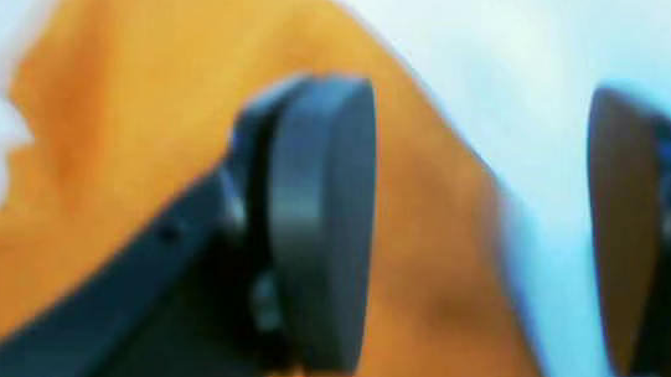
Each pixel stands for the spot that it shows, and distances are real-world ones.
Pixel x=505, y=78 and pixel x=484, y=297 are 70 mm apart.
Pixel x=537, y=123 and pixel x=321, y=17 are 86 mm apart.
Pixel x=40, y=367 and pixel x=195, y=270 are 19 mm apart.
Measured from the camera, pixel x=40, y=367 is 67 mm away.
